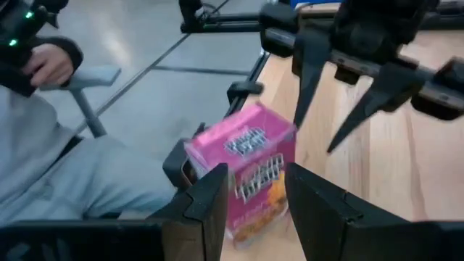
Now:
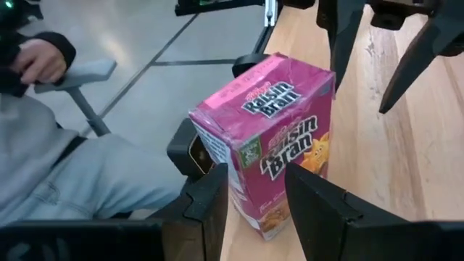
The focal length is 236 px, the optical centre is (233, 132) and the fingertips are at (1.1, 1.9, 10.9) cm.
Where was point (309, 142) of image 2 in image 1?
[277, 172]
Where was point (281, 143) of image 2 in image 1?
[252, 174]
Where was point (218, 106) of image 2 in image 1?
[207, 143]
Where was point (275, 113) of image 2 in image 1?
[248, 151]
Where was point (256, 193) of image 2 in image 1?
[231, 210]
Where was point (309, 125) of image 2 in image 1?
[277, 160]
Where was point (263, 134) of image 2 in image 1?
[237, 168]
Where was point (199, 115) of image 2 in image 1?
[192, 149]
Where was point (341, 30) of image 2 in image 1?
[303, 87]
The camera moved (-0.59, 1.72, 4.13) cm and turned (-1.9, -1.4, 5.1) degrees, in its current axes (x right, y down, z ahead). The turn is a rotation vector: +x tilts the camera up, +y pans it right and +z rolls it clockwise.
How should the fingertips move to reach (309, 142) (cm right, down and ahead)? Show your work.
Same point in image 1: (277, 172)
Lens distortion: small
Without the rotation = (277, 172) rotated by (1.9, 1.4, -5.1) degrees = (286, 160)
Disparity in x = 286 − 309 = -23 px
Pixels from centre = 286 − 233 = 53 px
Depth = (focal length × move right − pixels from centre × move ahead) ÷ disparity = (236 × (-0.59) − 53 × 4.13) ÷ (-23) = (-139.24 − 218.89) ÷ (-23) = -358.13 ÷ (-23) = 15.6 cm
Right of the camera = (x − centre x) × depth ÷ focal length = (309 − 233) × 15.6 ÷ 236 = 5.0 cm
Down from the camera = (y − centre y) × depth ÷ focal length = (142 − 132) × 15.6 ÷ 236 = 0.7 cm
From the fingertips = (right, down, depth) − fingertips = (5.0, 0.7, 15.6) − (1.1, 1.9, 10.9) = (3.9, -1.2, 4.7) cm
If I closed now, would that point be between the fingertips? no
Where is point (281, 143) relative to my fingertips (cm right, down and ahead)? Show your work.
Same point in image 1: (252, 174)
Lens distortion: small
Without the rotation = (252, 174) rotated by (1.9, 1.4, -5.1) degrees = (261, 164)
Disparity in y = 164 − 143 = 21 px
Pixels from centre = 164 − 132 = 32 px
Depth = (focal length × move down − pixels from centre × move ahead) ÷ disparity = (236 × 1.72 − 32 × 4.13) ÷ 21 = (405.92 − 132.16) ÷ 21 = 273.76 ÷ 21 = 13.0 cm
Right of the camera = (x − centre x) × depth ÷ focal length = (281 − 233) × 13.0 ÷ 236 = 2.6 cm
Down from the camera = (y − centre y) × depth ÷ focal length = (143 − 132) × 13.0 ÷ 236 = 0.6 cm
From the fingertips = (right, down, depth) − fingertips = (2.6, 0.6, 13.0) − (1.1, 1.9, 10.9) = (1.5, -1.3, 2.1) cm
If I closed now, would that point be between the fingertips? no
